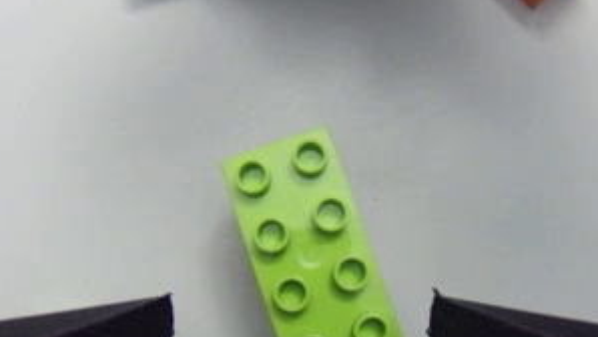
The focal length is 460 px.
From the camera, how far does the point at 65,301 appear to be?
151 millimetres

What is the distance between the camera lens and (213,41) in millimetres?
170

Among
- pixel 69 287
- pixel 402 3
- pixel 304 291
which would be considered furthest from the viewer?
pixel 402 3

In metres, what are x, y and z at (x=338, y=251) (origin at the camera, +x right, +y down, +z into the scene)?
(0.010, 0.021, 0.116)

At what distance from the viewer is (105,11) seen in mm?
174

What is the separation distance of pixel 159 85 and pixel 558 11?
0.576 feet

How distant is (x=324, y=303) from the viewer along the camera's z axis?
0.371 feet

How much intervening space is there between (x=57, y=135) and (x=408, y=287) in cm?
14.6

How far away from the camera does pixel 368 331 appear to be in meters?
0.112

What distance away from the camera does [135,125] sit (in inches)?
6.45

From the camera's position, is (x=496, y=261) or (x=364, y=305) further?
(x=496, y=261)

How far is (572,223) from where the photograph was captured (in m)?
0.156

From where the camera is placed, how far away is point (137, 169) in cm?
16.1

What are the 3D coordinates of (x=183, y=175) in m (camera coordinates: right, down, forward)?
(-0.041, 0.002, 0.160)

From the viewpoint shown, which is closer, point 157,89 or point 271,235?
point 271,235

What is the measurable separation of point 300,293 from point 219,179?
0.061m

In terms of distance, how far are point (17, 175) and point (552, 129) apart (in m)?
0.218

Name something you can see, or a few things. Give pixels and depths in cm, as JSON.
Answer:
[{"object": "lime brick", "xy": [310, 255], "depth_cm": 11.6}]
